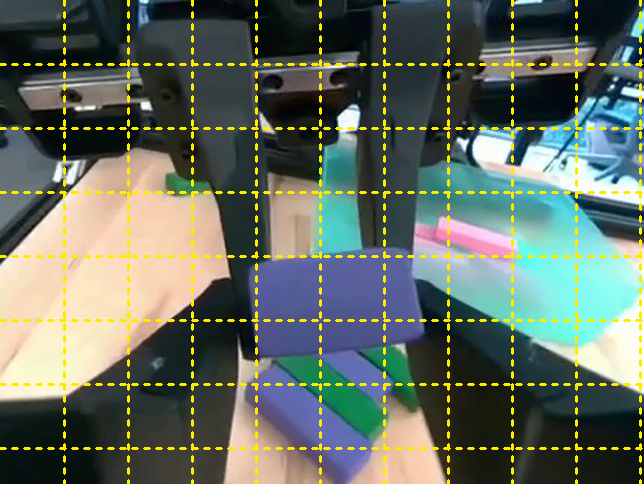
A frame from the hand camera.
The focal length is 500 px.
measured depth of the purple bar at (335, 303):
3 inches
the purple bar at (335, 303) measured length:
1 inch
